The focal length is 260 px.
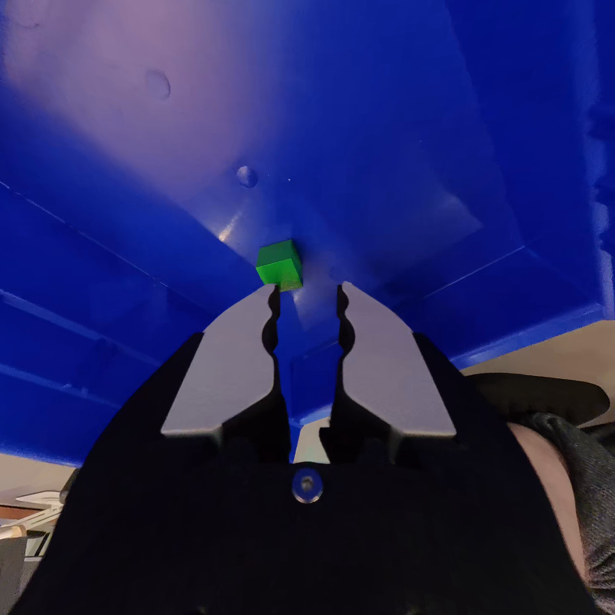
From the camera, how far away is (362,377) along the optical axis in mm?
75

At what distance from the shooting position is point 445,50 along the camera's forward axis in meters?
0.094

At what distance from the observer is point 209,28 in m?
0.091

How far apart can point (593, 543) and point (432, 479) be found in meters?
0.288

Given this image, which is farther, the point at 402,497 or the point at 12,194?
the point at 12,194

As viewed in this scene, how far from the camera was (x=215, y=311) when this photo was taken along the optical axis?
186 mm

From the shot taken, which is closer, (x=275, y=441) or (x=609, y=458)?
(x=275, y=441)

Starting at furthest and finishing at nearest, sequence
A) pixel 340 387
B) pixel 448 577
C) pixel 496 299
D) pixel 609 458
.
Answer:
pixel 609 458 → pixel 496 299 → pixel 340 387 → pixel 448 577

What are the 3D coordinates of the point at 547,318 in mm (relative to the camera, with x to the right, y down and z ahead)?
(118, 6, 127)

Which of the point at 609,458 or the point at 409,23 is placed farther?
the point at 609,458

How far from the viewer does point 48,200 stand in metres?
0.131

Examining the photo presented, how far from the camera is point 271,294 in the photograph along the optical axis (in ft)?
0.376

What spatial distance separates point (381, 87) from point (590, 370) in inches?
12.33

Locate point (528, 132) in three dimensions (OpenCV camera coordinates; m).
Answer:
(0.077, -0.061, 0.090)

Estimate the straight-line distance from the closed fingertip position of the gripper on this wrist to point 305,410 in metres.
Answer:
0.105

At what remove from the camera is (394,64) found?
0.318ft

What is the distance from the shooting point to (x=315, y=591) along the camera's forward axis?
0.038 m

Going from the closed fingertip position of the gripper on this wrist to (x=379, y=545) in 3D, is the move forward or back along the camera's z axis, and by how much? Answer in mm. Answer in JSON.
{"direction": "back", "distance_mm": 101}

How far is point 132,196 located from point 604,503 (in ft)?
1.298

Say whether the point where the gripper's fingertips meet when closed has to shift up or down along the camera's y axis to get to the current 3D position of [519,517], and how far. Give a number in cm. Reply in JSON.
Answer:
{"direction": "down", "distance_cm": 5.0}

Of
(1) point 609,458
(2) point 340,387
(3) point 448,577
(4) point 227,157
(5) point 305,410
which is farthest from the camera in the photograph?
(1) point 609,458

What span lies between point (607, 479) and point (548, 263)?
0.222 m

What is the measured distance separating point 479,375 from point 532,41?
25.2 centimetres

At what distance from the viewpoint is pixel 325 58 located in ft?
0.315

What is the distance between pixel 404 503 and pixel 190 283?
0.532 feet

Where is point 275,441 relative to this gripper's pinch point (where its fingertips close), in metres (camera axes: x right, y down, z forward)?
(-0.021, 0.094, 0.019)

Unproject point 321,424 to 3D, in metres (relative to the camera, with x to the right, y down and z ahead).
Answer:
(0.016, 0.141, 0.312)
